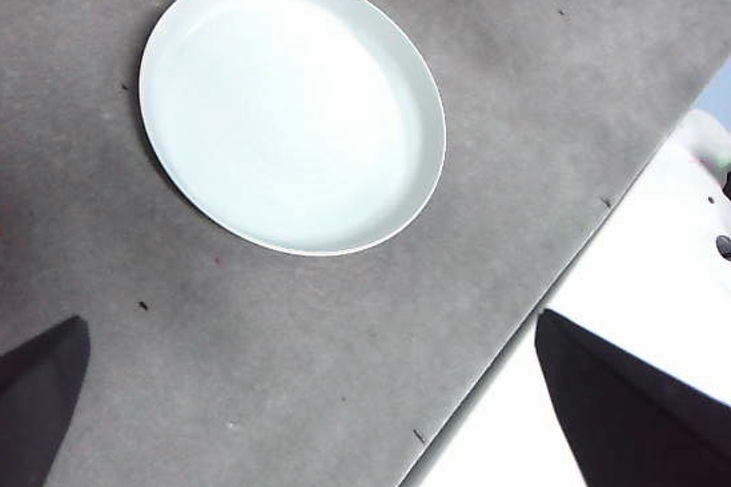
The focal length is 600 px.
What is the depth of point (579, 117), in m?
0.455
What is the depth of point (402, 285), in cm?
35.4
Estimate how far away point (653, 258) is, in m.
0.427
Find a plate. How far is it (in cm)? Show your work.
Position in the image: (293, 109)
Edges: (157, 22), (426, 201)
Size in the image = sqrt((426 - 157)**2 + (201 - 22)**2) = 323 px
True size ~ 18.8 cm
Depth = focal length * true size / size in the image = 600 * 18.8 / 323 = 34.9 cm
